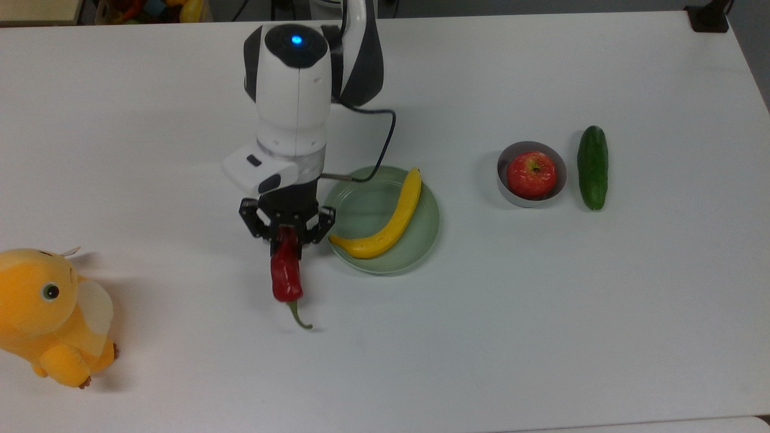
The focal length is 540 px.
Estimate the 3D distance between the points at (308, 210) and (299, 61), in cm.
23.9
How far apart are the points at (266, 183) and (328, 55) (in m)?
0.167
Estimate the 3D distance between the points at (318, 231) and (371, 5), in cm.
31.8
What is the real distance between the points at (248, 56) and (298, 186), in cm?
17.0
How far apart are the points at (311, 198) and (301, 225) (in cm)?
5.7
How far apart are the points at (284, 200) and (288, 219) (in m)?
0.065
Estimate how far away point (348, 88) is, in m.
0.688
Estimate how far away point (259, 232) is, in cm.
78.0
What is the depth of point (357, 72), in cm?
67.8
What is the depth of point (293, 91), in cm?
58.4
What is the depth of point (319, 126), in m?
0.638
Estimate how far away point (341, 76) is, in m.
0.677
